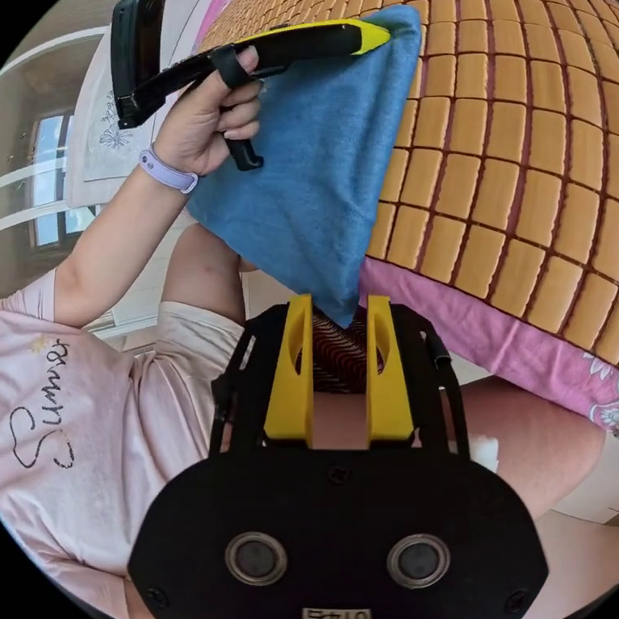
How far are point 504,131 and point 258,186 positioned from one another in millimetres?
225

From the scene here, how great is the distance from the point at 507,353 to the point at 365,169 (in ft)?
0.507

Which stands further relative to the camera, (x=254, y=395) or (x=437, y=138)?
(x=437, y=138)

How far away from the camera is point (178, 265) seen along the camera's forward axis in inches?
17.38

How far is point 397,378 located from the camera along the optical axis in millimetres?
71

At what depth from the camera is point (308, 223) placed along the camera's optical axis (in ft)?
0.589

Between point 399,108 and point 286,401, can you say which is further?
point 399,108

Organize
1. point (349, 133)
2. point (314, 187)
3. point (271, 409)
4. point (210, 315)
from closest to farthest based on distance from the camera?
1. point (271, 409)
2. point (349, 133)
3. point (314, 187)
4. point (210, 315)

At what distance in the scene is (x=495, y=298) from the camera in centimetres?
10.1

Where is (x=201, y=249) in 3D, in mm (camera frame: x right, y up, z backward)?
(-238, 126, -459)

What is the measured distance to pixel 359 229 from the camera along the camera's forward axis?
0.476 feet

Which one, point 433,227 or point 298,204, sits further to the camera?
point 298,204

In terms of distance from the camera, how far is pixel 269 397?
71mm

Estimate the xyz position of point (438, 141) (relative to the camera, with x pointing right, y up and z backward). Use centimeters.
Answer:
(7.8, 10.5, -10.2)

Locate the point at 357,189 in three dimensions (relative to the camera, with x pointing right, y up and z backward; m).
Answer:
(0.031, 0.082, -0.138)

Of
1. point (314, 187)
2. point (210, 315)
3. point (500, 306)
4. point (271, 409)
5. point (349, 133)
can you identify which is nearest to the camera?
point (271, 409)

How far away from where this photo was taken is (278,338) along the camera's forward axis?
0.302 feet

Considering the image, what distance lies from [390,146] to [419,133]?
0.023 metres

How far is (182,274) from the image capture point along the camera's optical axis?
43.2 cm

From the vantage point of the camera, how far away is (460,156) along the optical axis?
9.5cm

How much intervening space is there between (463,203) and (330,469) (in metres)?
0.142

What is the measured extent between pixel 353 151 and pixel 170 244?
54.86 inches

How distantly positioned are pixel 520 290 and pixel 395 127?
0.127 m
